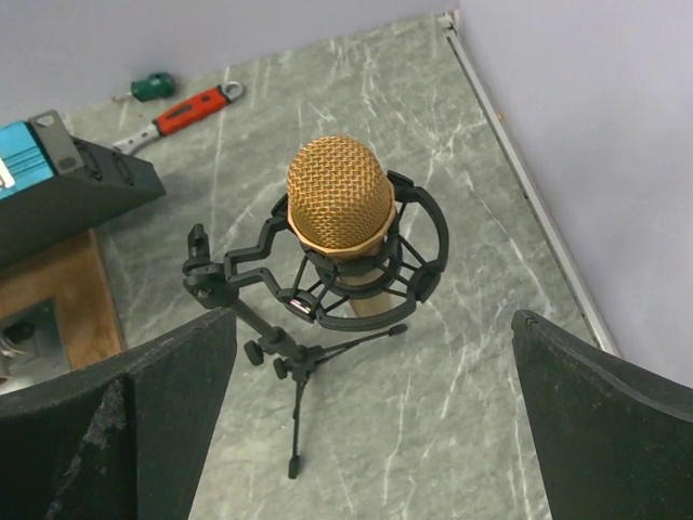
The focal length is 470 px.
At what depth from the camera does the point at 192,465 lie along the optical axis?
0.401 feet

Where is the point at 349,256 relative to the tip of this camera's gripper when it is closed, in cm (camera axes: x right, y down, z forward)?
(-0.6, -2.0, 7.0)

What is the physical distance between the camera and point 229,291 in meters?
0.267

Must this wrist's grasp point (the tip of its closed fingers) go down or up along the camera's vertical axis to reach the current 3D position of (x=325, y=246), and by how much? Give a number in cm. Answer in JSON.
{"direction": "up", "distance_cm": 2.4}

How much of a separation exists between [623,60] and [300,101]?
0.427 m

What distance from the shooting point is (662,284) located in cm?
42.3

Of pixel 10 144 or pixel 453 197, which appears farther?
pixel 453 197

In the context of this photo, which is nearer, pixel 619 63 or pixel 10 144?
pixel 10 144

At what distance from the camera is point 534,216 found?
57.2cm

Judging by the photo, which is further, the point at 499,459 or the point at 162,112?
the point at 162,112

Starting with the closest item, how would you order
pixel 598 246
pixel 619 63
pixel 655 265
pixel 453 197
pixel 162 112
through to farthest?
pixel 619 63 < pixel 655 265 < pixel 598 246 < pixel 453 197 < pixel 162 112

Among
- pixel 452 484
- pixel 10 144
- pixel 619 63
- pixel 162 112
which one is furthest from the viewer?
pixel 162 112

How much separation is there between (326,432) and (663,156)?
0.421 m

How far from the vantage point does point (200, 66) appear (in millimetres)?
710

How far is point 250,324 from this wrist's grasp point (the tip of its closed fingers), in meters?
0.206

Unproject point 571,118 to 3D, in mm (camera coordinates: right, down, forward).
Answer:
(247, -156, 494)

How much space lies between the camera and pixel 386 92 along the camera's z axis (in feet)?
2.187

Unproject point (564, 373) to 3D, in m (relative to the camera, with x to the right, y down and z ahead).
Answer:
(0.048, 0.025, 0.098)

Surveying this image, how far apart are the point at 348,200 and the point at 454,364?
374 mm

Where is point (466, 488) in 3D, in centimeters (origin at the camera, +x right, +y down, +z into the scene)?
(12.3, 23.4, 47.3)

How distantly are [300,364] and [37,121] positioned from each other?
292 mm

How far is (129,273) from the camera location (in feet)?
2.007

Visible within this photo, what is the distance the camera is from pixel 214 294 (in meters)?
0.260

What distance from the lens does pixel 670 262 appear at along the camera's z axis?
401 mm

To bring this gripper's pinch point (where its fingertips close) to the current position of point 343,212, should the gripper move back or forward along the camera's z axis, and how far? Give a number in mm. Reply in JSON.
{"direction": "forward", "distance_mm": 47}

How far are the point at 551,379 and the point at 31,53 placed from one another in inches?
29.66

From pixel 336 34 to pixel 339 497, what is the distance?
629mm
